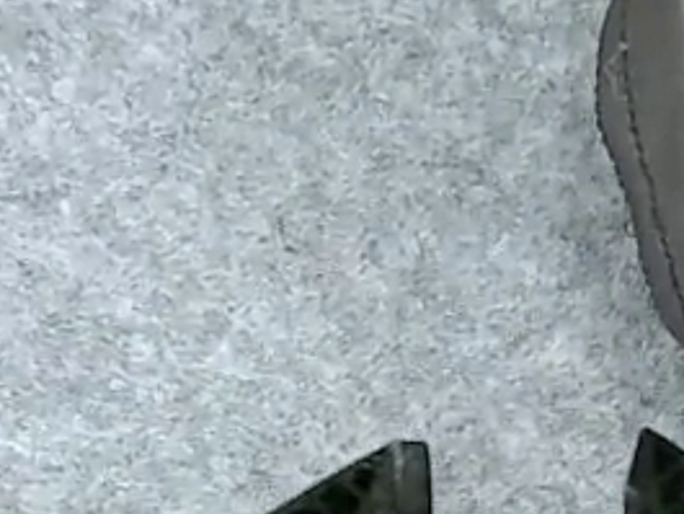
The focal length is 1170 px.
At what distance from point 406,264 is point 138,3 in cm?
6.6

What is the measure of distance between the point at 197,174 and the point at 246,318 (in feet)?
0.094

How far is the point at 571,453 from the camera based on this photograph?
0.223m

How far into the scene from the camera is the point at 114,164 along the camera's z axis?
22.3 cm

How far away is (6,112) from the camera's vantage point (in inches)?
8.80

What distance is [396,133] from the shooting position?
8.39 inches

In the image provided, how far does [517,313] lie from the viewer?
218 mm

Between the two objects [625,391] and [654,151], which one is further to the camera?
[625,391]

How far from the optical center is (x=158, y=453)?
236 millimetres

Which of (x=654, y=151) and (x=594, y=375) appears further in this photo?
(x=594, y=375)

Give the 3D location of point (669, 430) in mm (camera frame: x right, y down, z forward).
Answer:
(62, 33, 218)

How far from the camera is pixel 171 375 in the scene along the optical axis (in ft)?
0.761

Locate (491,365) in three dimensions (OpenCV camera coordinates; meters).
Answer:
(0.028, 0.021, 0.221)

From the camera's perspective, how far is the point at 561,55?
0.672 ft

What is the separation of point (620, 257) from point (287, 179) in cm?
6.3

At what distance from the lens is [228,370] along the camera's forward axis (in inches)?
9.04

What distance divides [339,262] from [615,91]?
80mm

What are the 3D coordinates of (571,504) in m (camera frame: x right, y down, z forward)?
(0.045, 0.049, 0.226)

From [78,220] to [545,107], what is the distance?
89 mm

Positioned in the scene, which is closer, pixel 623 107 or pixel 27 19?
pixel 623 107

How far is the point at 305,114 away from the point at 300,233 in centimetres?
2.2
